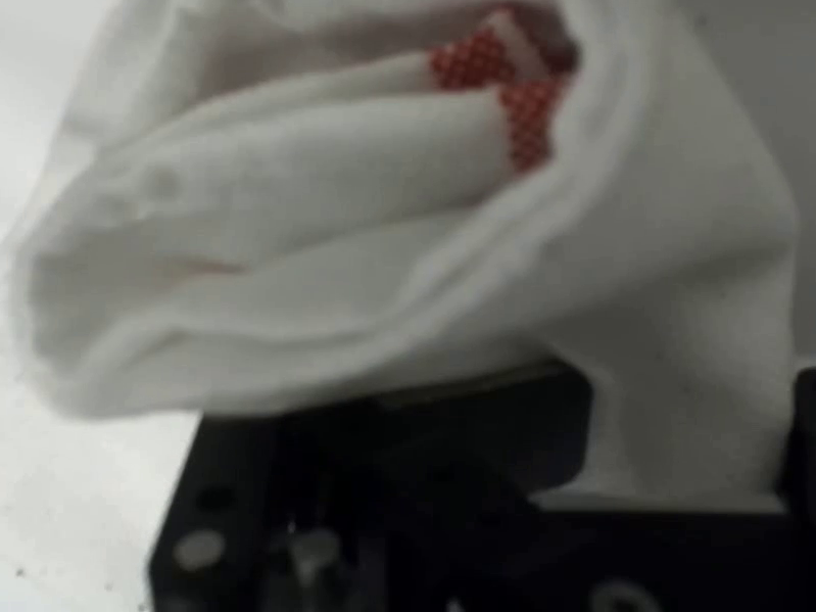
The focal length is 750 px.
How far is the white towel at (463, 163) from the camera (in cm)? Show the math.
True size ≈ 13.3 cm
Endpoints: (71, 106), (792, 212)
Size in the image = sqrt((792 - 71)^2 + (212 - 106)^2) = 729 px
Distance from the camera = focal length * true size / size in the image = 750 * 13.3 / 729 = 13.7 cm
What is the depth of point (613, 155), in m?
0.121
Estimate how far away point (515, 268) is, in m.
0.123
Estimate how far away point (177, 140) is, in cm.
12.8
